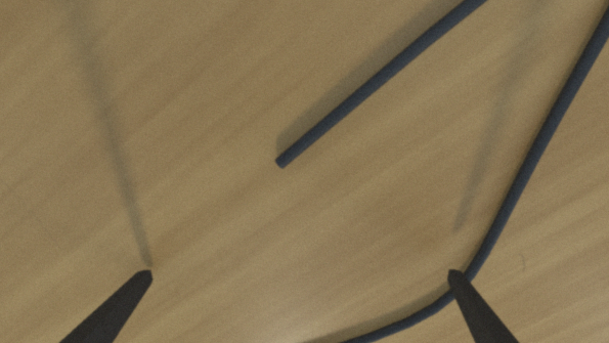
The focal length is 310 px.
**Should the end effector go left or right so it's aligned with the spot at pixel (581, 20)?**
right

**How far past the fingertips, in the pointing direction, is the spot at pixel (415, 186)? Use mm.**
5

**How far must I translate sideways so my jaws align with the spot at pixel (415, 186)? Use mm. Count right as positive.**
+39

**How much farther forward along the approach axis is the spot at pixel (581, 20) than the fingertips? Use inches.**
0.2

